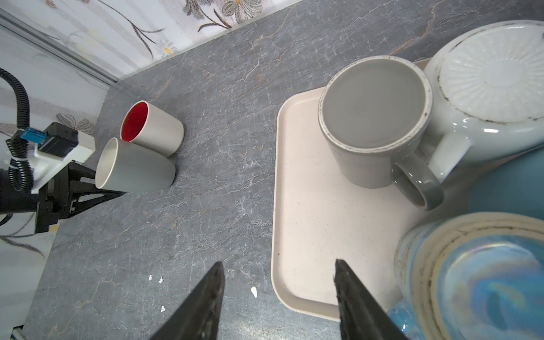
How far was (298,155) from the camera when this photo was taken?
0.281 m

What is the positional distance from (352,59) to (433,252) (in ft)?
0.877

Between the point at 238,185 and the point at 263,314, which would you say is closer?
the point at 263,314

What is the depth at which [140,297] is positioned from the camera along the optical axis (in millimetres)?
344

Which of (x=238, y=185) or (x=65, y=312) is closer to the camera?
(x=238, y=185)

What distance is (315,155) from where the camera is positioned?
0.269 m

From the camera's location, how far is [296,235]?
250 mm

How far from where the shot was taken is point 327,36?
1.049 feet

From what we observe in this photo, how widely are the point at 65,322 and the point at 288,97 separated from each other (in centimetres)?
65.2

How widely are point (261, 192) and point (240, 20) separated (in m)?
0.415

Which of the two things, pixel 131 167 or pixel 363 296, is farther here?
pixel 131 167

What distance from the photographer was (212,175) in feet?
1.143

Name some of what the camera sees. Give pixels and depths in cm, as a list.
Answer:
- tray [309,235]: 24.4 cm

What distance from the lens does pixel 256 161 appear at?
0.314m

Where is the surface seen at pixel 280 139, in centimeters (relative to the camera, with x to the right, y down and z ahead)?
(0.3, -3.4, 29.5)

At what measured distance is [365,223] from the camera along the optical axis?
22.0cm

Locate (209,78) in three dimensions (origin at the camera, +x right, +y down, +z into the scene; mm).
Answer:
(-155, -179, 433)

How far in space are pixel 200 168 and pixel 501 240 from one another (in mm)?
375
